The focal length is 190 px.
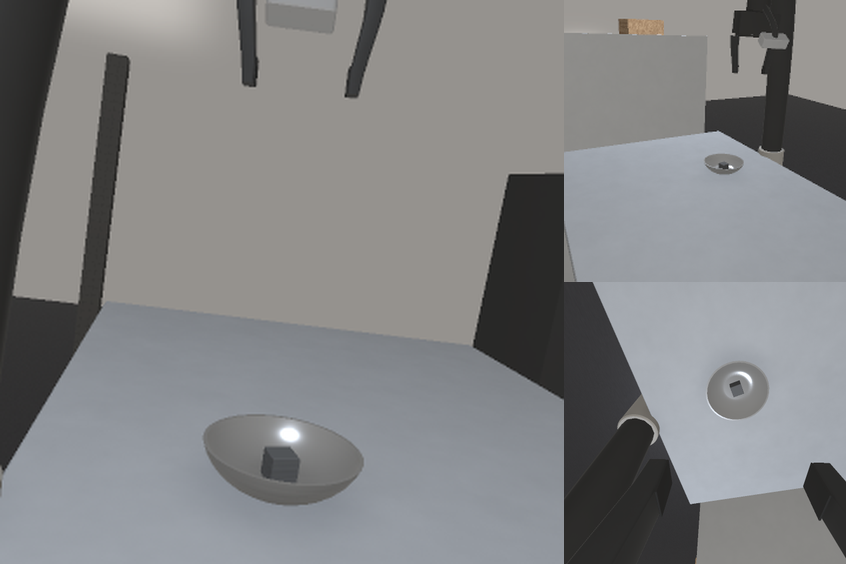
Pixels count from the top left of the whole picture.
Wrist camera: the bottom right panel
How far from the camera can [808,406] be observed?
41.5 centimetres

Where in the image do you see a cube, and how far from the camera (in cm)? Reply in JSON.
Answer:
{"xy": [736, 388], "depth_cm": 37.5}

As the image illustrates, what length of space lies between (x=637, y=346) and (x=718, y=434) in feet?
0.827

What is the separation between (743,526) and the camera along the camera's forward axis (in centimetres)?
65.6

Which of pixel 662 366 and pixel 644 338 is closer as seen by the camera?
pixel 644 338

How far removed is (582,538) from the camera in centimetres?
21.2

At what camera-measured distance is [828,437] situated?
458 millimetres

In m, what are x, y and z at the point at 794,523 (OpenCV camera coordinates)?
(0.302, 0.340, 0.618)

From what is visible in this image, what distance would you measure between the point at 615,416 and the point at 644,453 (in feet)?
4.081

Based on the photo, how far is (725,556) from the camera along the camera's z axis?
23.33 inches

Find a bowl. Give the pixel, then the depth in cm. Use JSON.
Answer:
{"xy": [741, 403], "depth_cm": 41.2}

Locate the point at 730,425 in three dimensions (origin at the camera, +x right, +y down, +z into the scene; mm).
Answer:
(61, 7, 452)

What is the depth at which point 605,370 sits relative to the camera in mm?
1308

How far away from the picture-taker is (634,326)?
1.153ft

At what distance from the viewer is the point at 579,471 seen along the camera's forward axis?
1812 mm

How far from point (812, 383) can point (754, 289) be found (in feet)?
0.704

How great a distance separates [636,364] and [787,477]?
488 mm
